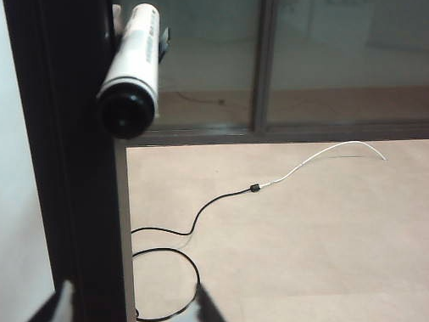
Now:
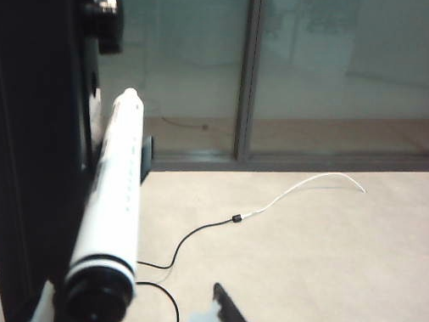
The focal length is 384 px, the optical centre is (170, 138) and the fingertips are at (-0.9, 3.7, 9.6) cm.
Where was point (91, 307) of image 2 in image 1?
[119, 116]
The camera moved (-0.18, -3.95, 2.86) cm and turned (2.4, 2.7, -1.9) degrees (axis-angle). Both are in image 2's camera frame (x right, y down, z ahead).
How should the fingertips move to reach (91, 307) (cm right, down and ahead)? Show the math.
In image 1: (119, 116)
Lens distortion: small
Corrected for the turn = (119, 116) rotated by (-2.4, -2.7, 1.9) degrees = (101, 130)
Disparity in y = 130 − 307 = -177 px
Pixels from centre = 130 − 138 = -8 px
Depth = (focal length × move down − pixels from centre × move ahead) ÷ disparity = (384 × (-3.95) − (-8) × 2.86) ÷ (-177) = (-1516.8 − (-22.88)) ÷ (-177) = -1493.92 ÷ (-177) = 8.4 cm
Right of the camera = (x − centre x) × depth ÷ focal length = (91 − 170) × 8.4 ÷ 384 = -1.7 cm
Down from the camera = (y − centre y) × depth ÷ focal length = (307 − 138) × 8.4 ÷ 384 = 3.7 cm
Offset = (right, down, depth) − fingertips = (-1.7, 3.7, 8.4) − (-0.9, 3.7, 9.6) = (-0.8, 0.0, -1.2) cm
Between the fingers? yes
